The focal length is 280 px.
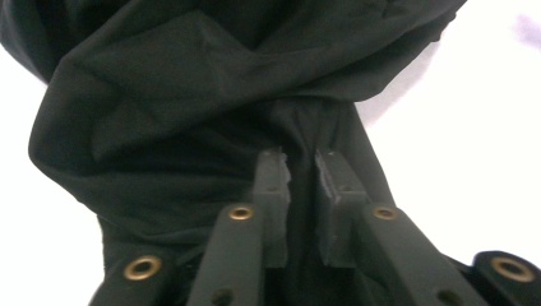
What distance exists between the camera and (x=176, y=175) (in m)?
0.101

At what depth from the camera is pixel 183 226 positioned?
0.104 meters

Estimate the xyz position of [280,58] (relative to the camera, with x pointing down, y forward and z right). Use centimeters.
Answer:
(-3.5, 10.1, 0.3)

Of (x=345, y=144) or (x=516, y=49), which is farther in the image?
(x=516, y=49)

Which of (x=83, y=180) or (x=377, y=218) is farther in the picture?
(x=83, y=180)

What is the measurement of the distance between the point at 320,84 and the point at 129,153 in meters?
0.080

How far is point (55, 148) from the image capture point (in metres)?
0.093

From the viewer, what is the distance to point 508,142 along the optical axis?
0.603 ft

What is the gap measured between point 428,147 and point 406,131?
0.016 metres

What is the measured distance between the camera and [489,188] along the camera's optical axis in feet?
0.530

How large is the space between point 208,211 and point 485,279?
0.277 ft

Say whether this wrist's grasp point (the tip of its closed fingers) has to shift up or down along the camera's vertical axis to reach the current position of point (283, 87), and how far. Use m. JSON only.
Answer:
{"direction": "up", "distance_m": 0.032}

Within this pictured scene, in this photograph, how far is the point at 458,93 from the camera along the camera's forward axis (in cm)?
19.8

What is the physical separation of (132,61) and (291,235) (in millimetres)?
78

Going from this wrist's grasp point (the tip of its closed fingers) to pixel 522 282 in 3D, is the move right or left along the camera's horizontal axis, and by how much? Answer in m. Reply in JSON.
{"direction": "right", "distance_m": 0.039}

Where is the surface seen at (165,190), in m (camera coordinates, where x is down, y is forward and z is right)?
(0.014, 0.100, -0.038)

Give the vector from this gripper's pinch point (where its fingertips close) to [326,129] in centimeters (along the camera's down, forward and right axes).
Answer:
(-1.8, 0.6, 1.4)

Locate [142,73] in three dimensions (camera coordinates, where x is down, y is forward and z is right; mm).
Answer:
(-26, 91, -42)

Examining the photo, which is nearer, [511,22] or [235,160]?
[235,160]

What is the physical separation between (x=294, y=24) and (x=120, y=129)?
7.4 cm

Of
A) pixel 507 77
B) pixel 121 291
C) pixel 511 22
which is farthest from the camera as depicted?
pixel 511 22

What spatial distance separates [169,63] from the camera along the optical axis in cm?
9.2

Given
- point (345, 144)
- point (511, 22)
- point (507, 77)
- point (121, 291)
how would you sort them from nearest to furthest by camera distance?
point (121, 291) → point (345, 144) → point (507, 77) → point (511, 22)

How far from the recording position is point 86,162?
0.097 meters

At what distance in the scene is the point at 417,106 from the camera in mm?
183

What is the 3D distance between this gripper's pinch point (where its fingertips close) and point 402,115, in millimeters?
103

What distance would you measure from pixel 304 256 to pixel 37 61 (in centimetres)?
13.0
